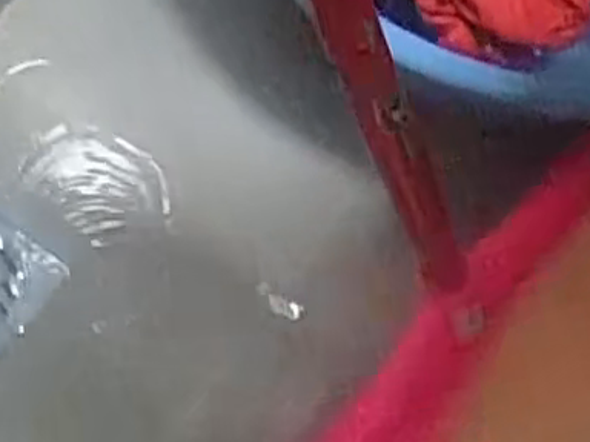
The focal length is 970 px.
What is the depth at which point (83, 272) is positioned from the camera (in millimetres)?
679

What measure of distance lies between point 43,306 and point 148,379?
90mm

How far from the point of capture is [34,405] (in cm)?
61.8

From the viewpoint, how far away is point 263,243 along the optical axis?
688mm

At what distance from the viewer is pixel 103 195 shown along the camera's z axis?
70.4cm

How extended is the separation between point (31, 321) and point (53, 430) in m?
0.076

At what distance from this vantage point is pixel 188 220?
0.711 metres

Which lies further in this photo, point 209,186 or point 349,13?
point 209,186

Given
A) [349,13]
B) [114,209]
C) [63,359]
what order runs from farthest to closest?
1. [114,209]
2. [63,359]
3. [349,13]

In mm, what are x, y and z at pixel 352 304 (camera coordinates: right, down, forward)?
(39, 56, 651)

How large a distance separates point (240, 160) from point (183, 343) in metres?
0.164

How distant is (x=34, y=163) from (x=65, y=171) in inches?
0.86

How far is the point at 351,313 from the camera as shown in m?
0.648

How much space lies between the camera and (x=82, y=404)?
0.622 m

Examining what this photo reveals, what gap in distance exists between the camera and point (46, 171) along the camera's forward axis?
0.693 m

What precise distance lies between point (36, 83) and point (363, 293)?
0.275 metres

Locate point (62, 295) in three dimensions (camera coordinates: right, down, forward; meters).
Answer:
(-0.159, 0.051, 0.663)

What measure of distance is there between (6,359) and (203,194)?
187mm

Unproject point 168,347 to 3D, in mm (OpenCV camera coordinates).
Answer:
(-84, 84, 642)

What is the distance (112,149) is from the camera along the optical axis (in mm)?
713

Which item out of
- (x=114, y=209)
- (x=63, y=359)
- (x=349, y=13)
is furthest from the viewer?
(x=114, y=209)

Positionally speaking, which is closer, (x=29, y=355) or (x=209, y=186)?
(x=29, y=355)

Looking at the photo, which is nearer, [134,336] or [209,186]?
[134,336]
